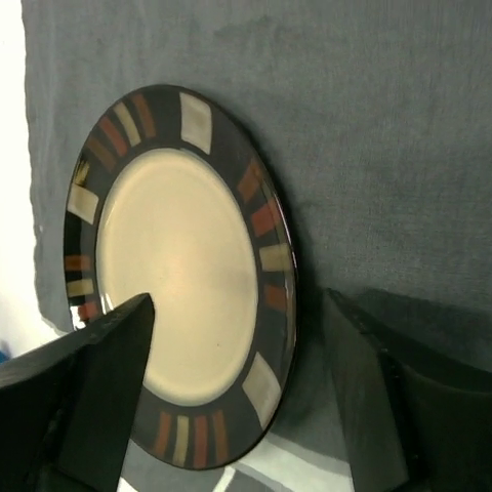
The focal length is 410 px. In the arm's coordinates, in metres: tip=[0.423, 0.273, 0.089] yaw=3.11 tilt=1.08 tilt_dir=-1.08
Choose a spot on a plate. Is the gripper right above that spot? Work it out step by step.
Plate: at (175, 214)
Going straight down, the gripper lands at: (294, 293)
Error right in the picture ≈ -0.092 m
Error up in the picture ≈ 0.039 m
Picture right, in the arm's axes = (cos(yaw), sin(yaw)) = (cos(3.11), sin(3.11)) = (-1.000, 0.032)
Picture up, in the arm's axes = (-sin(yaw), cos(yaw)) = (-0.032, -1.000)
Move = error right · picture right + error up · picture up = -0.092 · (-1.000, 0.032) + 0.039 · (-0.032, -1.000) = (0.091, -0.042) m
Goal = tip + move = (0.423, 0.273) + (0.091, -0.042) = (0.514, 0.231) m
Distance to move = √(0.091² + (-0.042)²) = 0.100 m
Lined up (within 0.02 m)? 0.100 ≥ 0.02, so no
